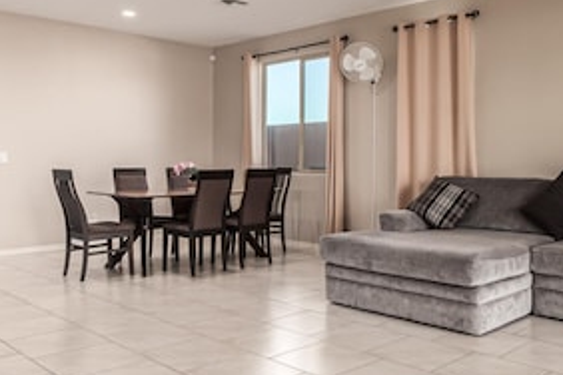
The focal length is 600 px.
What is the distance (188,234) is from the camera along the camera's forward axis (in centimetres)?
569

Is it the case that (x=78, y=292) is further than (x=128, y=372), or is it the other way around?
(x=78, y=292)

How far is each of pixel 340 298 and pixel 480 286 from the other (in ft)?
3.74

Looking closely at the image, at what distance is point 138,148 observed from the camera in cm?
801

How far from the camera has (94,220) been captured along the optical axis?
24.7 feet

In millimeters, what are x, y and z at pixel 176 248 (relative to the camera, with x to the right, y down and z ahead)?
(-1049, 609, 6321)

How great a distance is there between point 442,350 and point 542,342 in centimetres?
64

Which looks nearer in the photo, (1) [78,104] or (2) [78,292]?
(2) [78,292]

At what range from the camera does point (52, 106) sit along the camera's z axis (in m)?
7.20

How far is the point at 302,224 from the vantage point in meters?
7.45

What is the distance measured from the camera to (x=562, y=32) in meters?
4.86

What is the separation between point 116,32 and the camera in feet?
25.3

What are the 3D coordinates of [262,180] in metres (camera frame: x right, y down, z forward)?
(-0.17, -0.08, 5.86)

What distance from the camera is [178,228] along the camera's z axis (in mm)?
5748

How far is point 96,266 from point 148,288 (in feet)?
4.28

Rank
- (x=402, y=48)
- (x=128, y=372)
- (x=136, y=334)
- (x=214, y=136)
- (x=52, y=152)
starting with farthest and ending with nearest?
(x=214, y=136) → (x=52, y=152) → (x=402, y=48) → (x=136, y=334) → (x=128, y=372)

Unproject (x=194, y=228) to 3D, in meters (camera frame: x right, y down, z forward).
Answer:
(-0.78, 0.36, 5.64)

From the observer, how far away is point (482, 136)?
5.48 metres

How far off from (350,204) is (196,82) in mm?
3143

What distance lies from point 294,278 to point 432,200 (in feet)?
4.66

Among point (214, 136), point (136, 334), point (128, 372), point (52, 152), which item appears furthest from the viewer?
point (214, 136)

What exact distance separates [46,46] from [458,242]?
5293 millimetres
